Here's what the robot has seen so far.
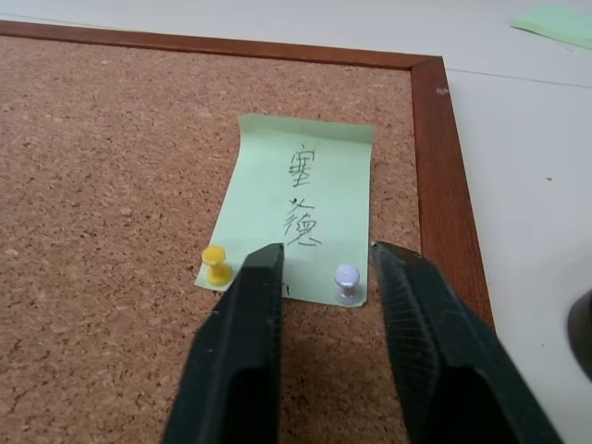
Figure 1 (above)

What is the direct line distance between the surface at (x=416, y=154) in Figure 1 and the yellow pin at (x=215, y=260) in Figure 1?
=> 94 mm
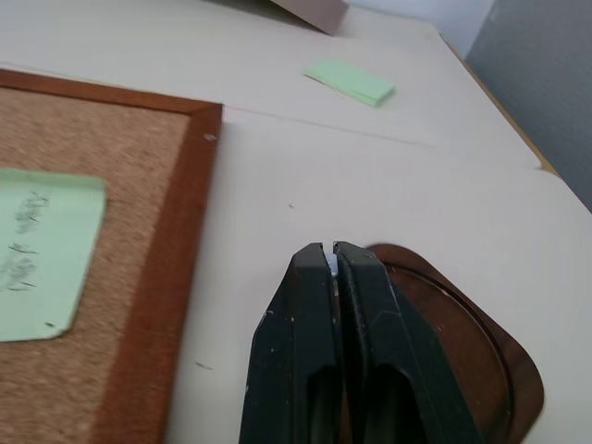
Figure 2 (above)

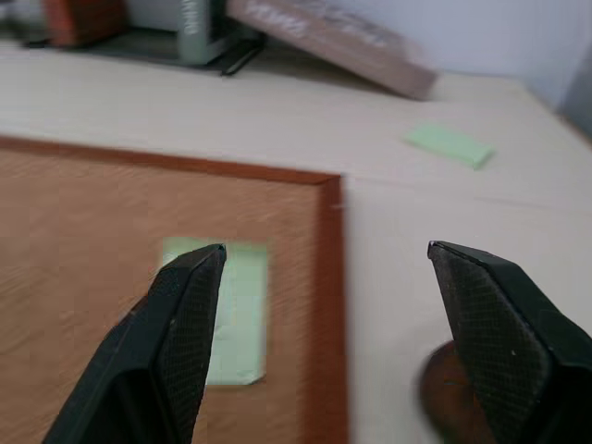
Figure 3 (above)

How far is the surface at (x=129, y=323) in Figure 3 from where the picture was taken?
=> 65 mm
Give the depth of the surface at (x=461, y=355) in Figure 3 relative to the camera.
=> 86 mm
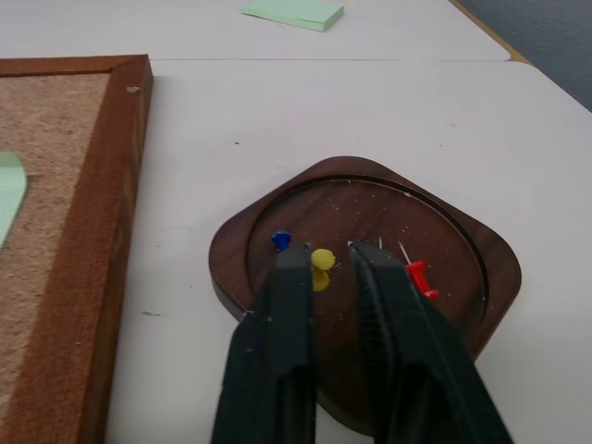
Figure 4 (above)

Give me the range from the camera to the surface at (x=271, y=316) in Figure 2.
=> 70 mm
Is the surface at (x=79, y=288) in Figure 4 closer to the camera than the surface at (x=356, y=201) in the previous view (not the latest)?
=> yes
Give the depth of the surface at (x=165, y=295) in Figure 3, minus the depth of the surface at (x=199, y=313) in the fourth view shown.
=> -51 mm
